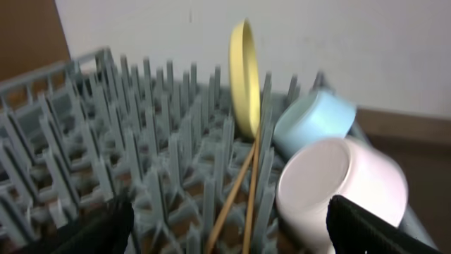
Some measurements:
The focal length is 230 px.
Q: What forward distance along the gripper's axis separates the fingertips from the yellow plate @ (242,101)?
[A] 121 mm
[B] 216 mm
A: [B] 216 mm
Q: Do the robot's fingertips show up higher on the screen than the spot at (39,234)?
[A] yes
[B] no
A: [A] yes
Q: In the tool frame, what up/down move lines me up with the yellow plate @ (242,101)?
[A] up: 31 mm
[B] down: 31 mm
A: [B] down: 31 mm
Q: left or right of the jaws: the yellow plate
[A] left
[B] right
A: [B] right
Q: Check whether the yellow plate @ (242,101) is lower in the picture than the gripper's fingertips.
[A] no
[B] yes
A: [A] no
